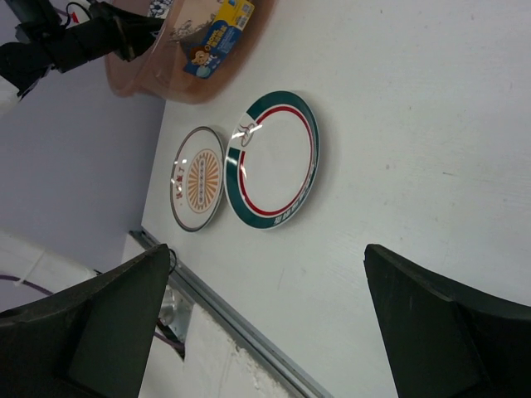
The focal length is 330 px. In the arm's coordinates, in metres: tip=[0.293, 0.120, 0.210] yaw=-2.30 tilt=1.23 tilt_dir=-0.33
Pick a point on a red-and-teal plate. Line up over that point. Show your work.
Red-and-teal plate: pixel (275, 162)
Where the gripper would land: (447, 258)
Offset right in the image ≈ -0.221 m
Offset up in the image ≈ 0.147 m
Image right, in the arm's axes = (cos(yaw), sin(yaw)) = (cos(-2.30), sin(-2.30)) = (-0.666, -0.746)
Image up, in the arm's axes = (-sin(yaw), cos(yaw)) = (0.746, -0.666)
Move = offset right * image right + offset up * image up = -0.221 * (-0.666, -0.746) + 0.147 * (0.746, -0.666) = (0.257, 0.067) m
Target = tip + move = (0.293, 0.120) + (0.257, 0.067) = (0.550, 0.187) m
Distance to move = sqrt(0.257^2 + 0.067^2) = 0.266 m
Lined up already (within 0.02 m)? 0.266 >= 0.02, so no
